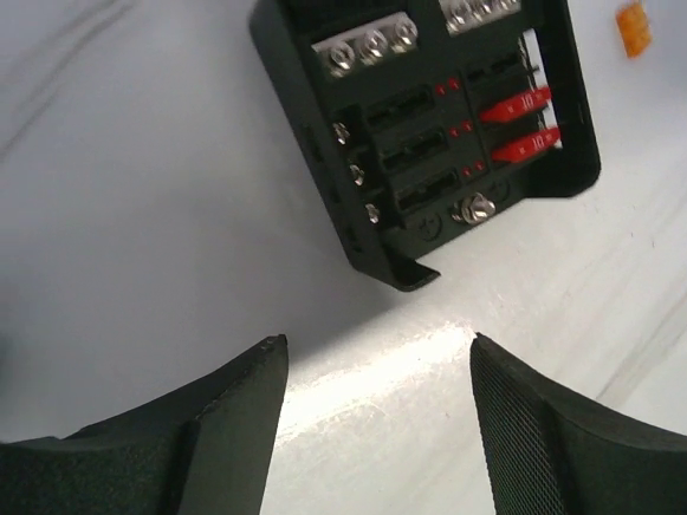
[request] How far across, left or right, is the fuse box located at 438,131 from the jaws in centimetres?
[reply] right 2.3
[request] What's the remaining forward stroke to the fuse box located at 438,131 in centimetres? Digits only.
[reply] 3.7
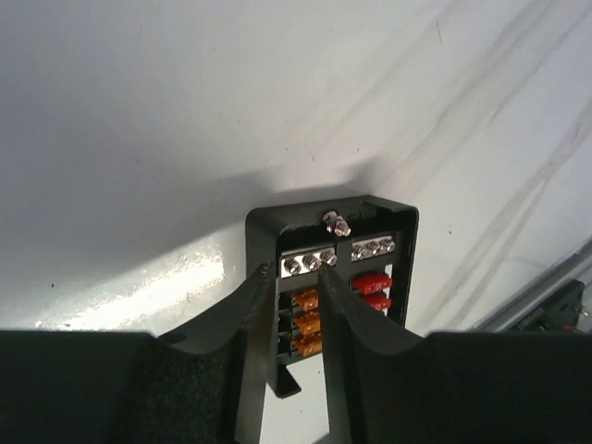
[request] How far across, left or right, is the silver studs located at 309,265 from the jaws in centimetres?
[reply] right 1.0
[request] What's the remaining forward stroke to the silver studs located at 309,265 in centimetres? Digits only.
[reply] 0.6
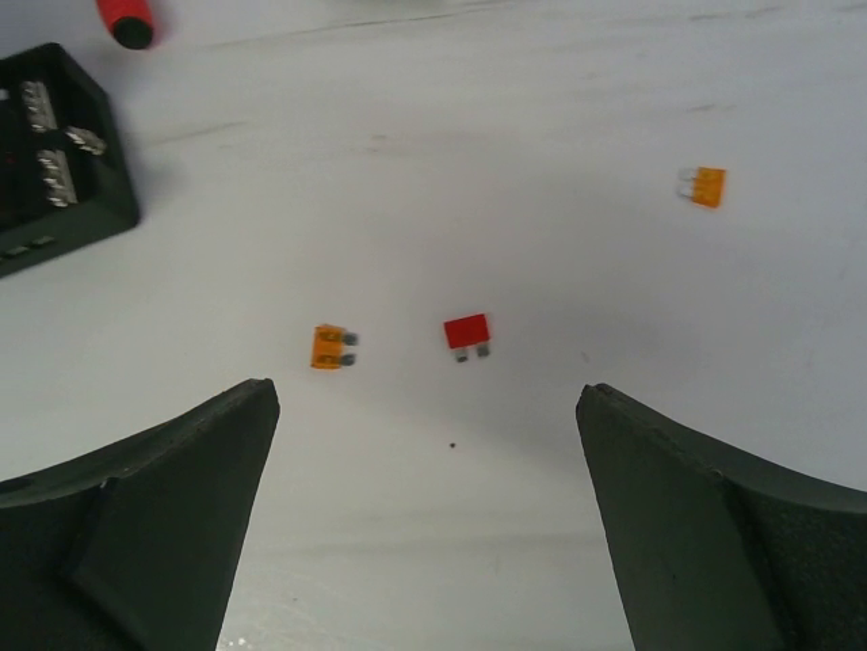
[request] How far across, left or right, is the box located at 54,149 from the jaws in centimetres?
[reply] left 16.6
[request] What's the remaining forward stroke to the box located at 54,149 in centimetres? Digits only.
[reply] 13.1
